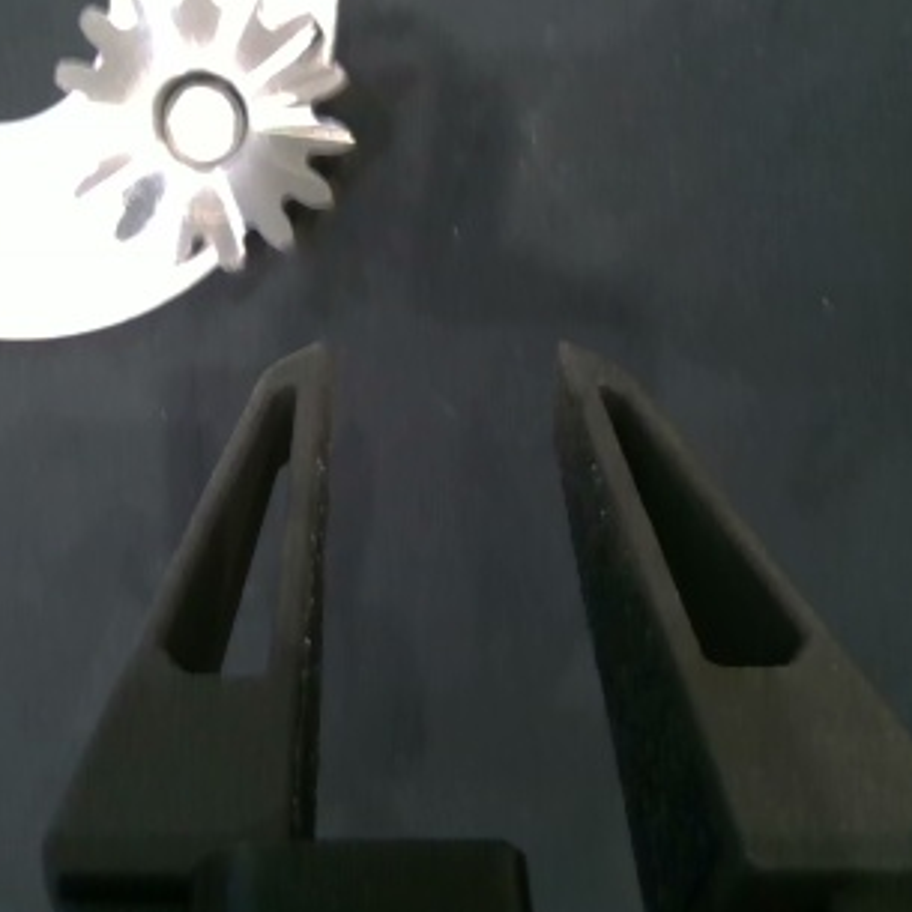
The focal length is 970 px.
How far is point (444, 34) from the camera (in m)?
0.190
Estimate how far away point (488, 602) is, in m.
0.224
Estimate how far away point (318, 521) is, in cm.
10.1
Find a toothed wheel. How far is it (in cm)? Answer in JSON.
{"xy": [204, 79], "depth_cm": 15.9}
